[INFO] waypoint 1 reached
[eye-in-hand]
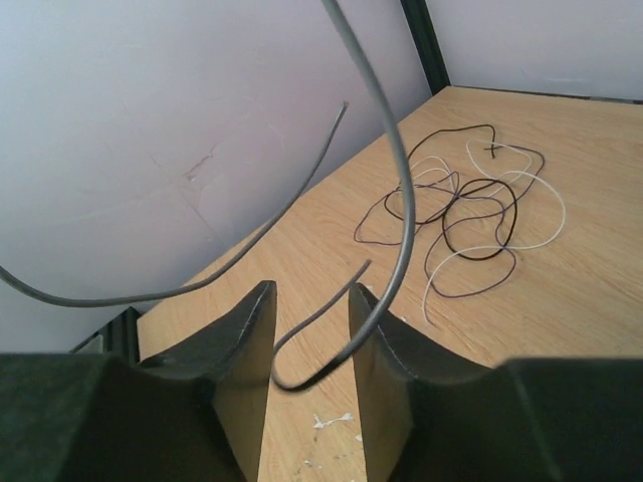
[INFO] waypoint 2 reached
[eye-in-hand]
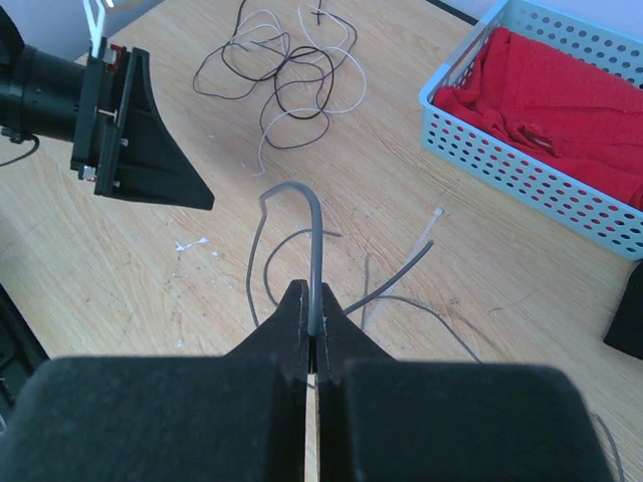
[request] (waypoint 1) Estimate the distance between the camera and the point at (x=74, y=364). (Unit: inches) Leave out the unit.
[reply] 1.5
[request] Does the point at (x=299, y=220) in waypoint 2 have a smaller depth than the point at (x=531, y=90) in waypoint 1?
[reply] Yes.
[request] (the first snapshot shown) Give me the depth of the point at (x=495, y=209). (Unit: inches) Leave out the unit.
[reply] 18.1
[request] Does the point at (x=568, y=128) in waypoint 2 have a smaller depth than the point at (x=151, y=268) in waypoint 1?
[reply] Yes.
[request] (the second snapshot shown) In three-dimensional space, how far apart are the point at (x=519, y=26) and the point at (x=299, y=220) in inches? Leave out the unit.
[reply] 14.5
